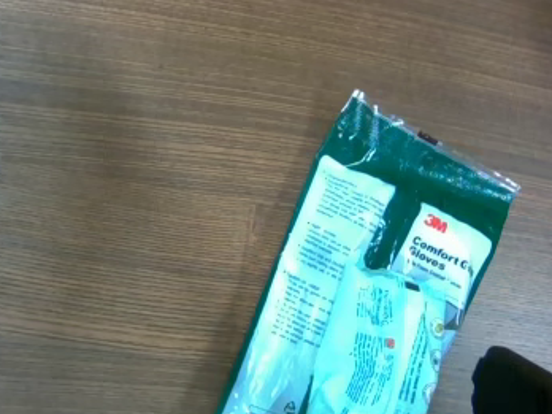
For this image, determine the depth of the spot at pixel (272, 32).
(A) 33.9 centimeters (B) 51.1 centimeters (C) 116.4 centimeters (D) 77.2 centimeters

(A) 33.9 centimeters

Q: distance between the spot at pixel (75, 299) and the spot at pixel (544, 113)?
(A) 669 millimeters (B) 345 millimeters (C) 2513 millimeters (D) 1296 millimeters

(B) 345 millimeters

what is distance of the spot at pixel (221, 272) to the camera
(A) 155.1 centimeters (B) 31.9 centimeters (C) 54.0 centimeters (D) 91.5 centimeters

(B) 31.9 centimeters

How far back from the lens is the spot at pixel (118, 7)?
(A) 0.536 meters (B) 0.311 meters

(B) 0.311 meters

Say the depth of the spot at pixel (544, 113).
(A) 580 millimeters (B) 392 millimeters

(B) 392 millimeters

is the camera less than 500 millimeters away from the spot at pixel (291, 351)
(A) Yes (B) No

(A) Yes

